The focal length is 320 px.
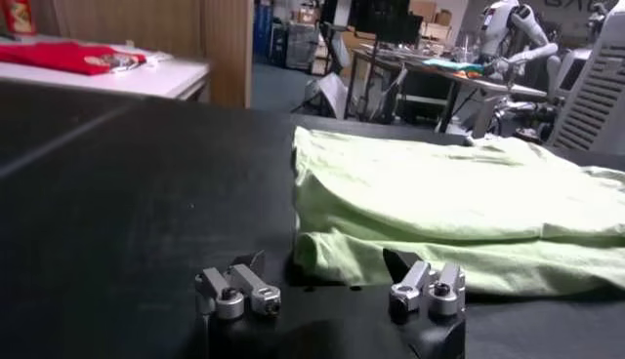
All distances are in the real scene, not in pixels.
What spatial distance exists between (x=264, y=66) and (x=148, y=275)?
6.511m

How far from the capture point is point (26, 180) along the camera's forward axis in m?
0.297

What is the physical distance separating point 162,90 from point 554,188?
725 millimetres

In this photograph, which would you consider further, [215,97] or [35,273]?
[215,97]

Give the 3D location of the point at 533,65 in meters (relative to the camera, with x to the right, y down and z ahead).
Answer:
(1.767, -0.918, 2.545)

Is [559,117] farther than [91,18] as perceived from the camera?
Yes

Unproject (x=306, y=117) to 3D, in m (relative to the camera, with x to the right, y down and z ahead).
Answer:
(-0.013, -0.118, 0.604)

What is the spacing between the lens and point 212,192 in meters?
0.327

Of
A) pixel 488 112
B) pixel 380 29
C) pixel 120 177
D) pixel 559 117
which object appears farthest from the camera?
pixel 380 29

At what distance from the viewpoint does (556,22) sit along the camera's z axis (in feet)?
23.851

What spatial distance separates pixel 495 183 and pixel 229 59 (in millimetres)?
934

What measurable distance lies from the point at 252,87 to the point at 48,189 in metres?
4.487

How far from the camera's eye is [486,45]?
2626 millimetres

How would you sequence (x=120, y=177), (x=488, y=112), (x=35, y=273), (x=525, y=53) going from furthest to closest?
(x=525, y=53) → (x=488, y=112) → (x=120, y=177) → (x=35, y=273)

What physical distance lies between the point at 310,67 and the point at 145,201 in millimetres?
6428

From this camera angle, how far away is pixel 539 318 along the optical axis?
233mm

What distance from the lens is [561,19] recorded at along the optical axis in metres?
7.234

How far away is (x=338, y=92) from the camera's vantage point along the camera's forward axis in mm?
3473

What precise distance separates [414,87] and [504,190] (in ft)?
13.163

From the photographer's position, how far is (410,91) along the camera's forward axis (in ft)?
13.560

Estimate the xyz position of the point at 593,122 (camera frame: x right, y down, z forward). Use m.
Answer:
(1.105, -0.229, 1.253)

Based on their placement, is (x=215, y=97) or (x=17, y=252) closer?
(x=17, y=252)

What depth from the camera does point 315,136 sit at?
20.24 inches
